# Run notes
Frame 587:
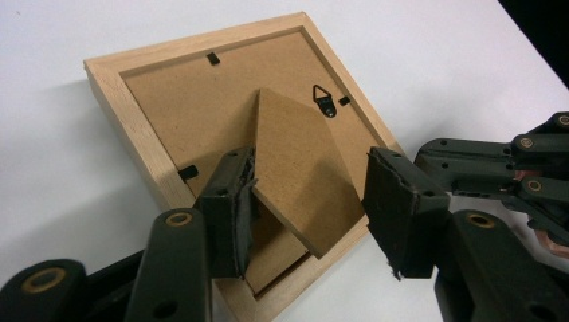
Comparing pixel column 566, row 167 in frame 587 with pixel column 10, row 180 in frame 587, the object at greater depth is pixel column 566, row 167 in frame 587.
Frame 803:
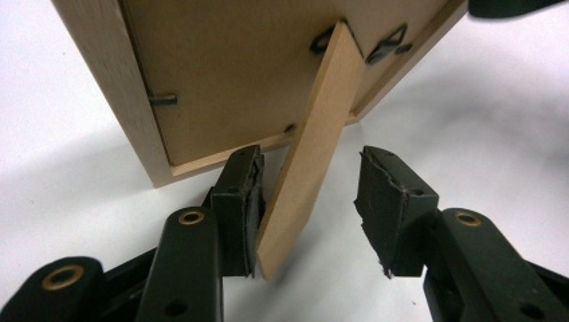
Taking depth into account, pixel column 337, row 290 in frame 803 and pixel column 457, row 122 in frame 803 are 0.14 m apart.
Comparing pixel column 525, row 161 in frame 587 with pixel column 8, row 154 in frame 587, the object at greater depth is pixel column 525, row 161 in frame 587.
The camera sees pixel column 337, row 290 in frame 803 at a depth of 0.12 m.
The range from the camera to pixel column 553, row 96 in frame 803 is 0.23 m.
